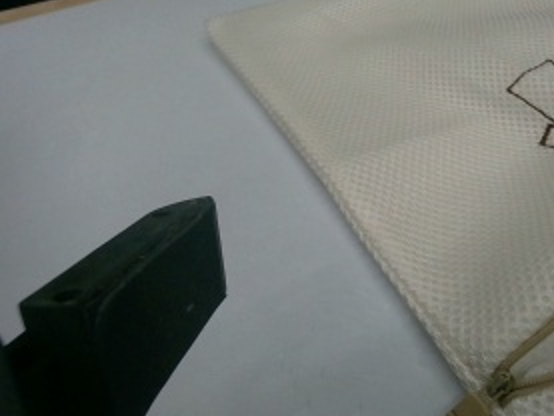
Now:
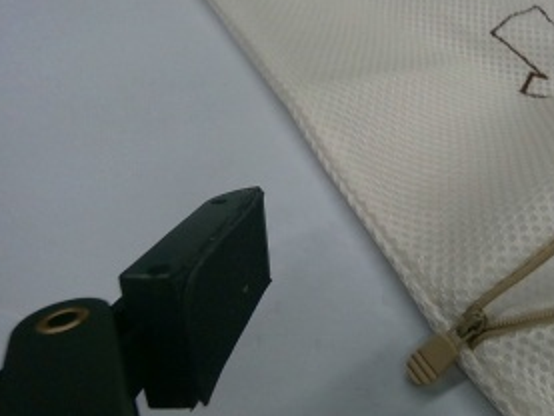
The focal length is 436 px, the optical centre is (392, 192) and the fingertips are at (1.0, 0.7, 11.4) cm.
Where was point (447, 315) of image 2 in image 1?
[477, 375]
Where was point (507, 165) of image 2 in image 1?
[528, 220]
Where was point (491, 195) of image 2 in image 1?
[512, 254]
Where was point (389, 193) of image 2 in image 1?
[418, 258]
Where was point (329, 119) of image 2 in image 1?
[360, 191]
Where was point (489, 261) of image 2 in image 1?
[512, 322]
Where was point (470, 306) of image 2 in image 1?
[498, 367]
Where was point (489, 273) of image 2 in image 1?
[513, 333]
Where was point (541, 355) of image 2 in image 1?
out of view
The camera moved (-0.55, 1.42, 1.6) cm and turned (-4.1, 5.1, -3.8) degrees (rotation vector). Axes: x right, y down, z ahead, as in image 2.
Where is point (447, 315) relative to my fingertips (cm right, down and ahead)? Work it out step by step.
Same point in image 1: (477, 375)
Lens distortion: small
Corrected for the turn = (477, 375) rotated by (4.1, -5.1, 3.8) degrees = (425, 341)
Shift in y = 341 - 315 = 26 px
Pixels from centre = 341 - 192 = 149 px
Depth = (focal length * move down - pixels from centre * move ahead) / shift = (436 * 1.42 - 149 * 1.6) / 26 = (619.12 - 238.4) / 26 = 380.72 / 26 = 14.6 cm
Right of the camera = (x - centre x) * depth / focal length = (447 - 392) * 14.6 / 436 = 1.8 cm
Down from the camera = (y - centre y) * depth / focal length = (315 - 192) * 14.6 / 436 = 4.1 cm
From the fingertips = (right, down, depth) - fingertips = (1.8, 4.1, 14.6) - (1.0, 0.7, 11.4) = (0.8, 3.4, 3.2) cm
Between the fingers? no
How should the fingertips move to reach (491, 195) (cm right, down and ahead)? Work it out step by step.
Same point in image 1: (512, 254)
Lens distortion: small
Corrected for the turn = (512, 254) rotated by (4.1, -5.1, 3.8) degrees = (467, 228)
Shift in y = 228 - 195 = 33 px
Pixels from centre = 228 - 192 = 36 px
Depth = (focal length * move down - pixels from centre * move ahead) / shift = (436 * 1.42 - 36 * 1.6) / 33 = (619.12 - 57.6) / 33 = 561.52 / 33 = 17.0 cm
Right of the camera = (x - centre x) * depth / focal length = (491 - 392) * 17.0 / 436 = 3.9 cm
Down from the camera = (y - centre y) * depth / focal length = (195 - 192) * 17.0 / 436 = 0.1 cm
From the fingertips = (right, down, depth) - fingertips = (3.9, 0.1, 17.0) - (1.0, 0.7, 11.4) = (2.9, -0.6, 5.6) cm
Between the fingers? no
